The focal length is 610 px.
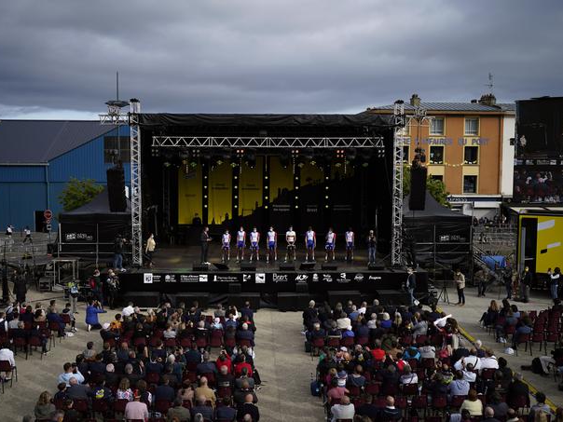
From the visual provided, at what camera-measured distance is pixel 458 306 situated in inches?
817

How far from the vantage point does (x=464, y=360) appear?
1193 cm

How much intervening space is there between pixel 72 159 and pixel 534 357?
3667cm

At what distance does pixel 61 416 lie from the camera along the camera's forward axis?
337 inches

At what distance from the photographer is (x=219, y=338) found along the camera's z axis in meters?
14.5

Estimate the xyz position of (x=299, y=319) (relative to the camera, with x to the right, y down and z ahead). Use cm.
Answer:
(57, 344, 1918)

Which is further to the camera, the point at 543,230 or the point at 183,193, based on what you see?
the point at 183,193

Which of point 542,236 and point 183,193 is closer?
point 542,236

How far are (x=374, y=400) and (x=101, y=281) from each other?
12609 millimetres

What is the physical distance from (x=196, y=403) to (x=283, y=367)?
467 cm

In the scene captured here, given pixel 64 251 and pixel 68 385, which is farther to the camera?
pixel 64 251

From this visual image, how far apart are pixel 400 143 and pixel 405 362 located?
1184 centimetres

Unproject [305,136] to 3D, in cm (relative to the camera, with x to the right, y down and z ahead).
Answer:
(98, -307, 2504)

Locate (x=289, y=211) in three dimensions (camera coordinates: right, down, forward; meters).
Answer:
(0.38, 0.00, 29.05)

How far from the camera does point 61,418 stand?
8.54m

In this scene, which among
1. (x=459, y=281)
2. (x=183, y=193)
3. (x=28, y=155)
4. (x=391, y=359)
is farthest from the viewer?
(x=28, y=155)

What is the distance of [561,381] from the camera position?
13.0 m

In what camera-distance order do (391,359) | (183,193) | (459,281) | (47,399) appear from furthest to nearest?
1. (183,193)
2. (459,281)
3. (391,359)
4. (47,399)

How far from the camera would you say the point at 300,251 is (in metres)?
25.8

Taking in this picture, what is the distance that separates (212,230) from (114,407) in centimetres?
1877

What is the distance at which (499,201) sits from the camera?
1832 inches

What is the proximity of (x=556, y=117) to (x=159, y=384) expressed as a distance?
32694 mm

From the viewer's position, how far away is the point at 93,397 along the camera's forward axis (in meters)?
10.5
